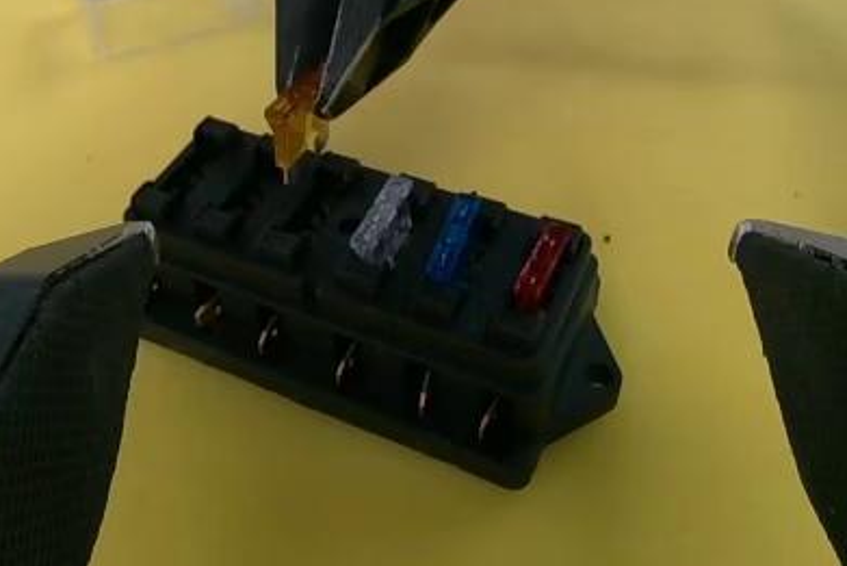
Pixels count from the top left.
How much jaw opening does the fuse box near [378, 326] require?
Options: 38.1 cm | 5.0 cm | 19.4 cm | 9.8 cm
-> 5.0 cm
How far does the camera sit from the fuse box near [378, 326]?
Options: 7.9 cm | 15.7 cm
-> 15.7 cm
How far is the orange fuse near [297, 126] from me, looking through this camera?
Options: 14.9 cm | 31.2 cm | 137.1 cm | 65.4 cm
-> 14.9 cm
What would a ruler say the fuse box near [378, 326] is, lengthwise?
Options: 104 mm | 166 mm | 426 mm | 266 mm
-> 104 mm
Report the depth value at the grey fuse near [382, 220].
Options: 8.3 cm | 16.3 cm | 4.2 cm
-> 16.3 cm
